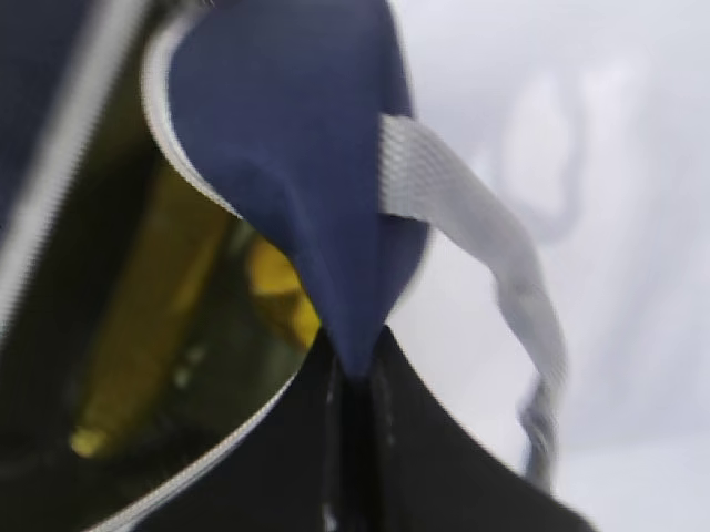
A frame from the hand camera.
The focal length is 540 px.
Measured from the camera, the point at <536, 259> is 33 centimeters away.
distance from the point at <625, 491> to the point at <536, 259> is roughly 14 centimeters
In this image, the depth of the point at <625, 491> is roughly 31 centimeters.
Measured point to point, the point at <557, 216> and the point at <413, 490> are 30 centimeters apart.
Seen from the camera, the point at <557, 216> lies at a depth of 34 centimeters.
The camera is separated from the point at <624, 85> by 34 centimeters.
